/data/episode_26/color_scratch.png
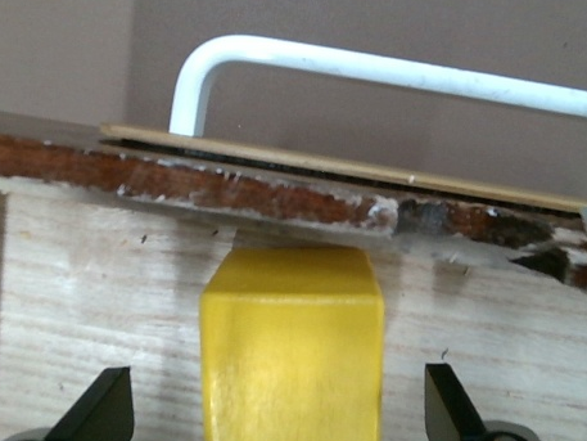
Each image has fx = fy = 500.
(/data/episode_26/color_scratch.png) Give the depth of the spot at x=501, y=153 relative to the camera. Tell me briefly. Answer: 10.7 inches.
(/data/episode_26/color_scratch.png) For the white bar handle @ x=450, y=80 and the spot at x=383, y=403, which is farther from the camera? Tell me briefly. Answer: The spot at x=383, y=403, it's more distant.
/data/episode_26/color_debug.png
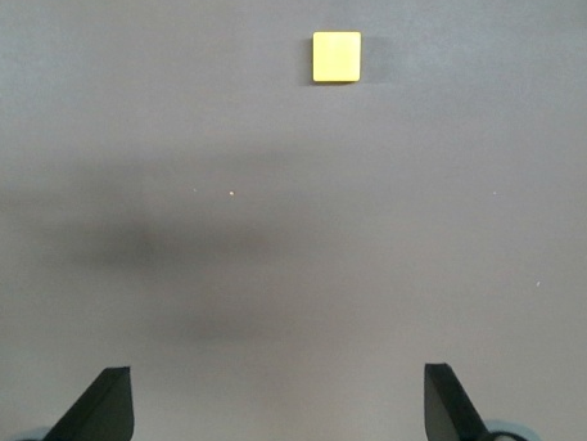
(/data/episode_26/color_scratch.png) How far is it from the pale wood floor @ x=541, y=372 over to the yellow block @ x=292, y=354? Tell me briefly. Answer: It comes to 4.2 inches.
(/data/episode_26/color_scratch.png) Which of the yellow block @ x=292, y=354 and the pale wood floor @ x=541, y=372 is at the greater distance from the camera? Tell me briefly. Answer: The pale wood floor is more distant.
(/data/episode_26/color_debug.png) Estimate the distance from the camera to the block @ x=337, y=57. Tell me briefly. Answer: Close to 20.2 inches.
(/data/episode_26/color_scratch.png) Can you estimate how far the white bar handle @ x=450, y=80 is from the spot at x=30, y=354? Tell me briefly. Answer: About 6.9 inches.
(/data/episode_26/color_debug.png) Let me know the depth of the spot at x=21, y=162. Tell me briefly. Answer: It's about 24.2 inches away.
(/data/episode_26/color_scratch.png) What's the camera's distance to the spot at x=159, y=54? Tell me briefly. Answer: I'd say 10.6 inches.
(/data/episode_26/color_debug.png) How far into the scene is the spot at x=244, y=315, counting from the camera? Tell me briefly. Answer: Somewhere near 25.4 inches.
